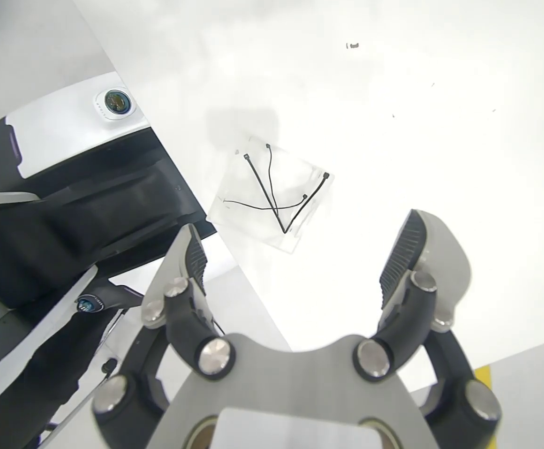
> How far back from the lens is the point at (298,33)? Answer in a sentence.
From the lens, the point at (298,33) is about 17.8 cm away.
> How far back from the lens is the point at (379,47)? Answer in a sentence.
From the lens, the point at (379,47) is about 17.7 cm away.
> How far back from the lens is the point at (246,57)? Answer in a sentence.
From the lens, the point at (246,57) is about 18.9 cm away.
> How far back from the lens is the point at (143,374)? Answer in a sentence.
From the lens, the point at (143,374) is about 7.7 cm away.
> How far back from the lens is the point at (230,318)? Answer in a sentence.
From the lens, the point at (230,318) is about 119.4 cm away.
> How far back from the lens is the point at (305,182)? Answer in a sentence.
From the lens, the point at (305,182) is about 23.1 cm away.
